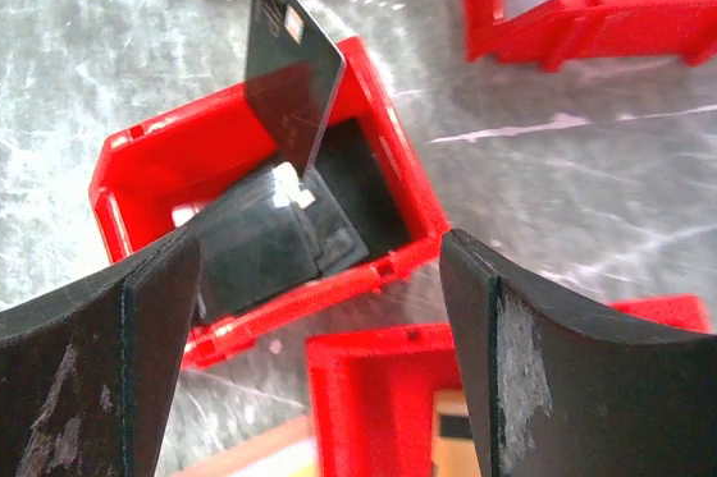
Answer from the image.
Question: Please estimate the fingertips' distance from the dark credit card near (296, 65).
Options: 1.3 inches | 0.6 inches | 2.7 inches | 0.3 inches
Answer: 2.7 inches

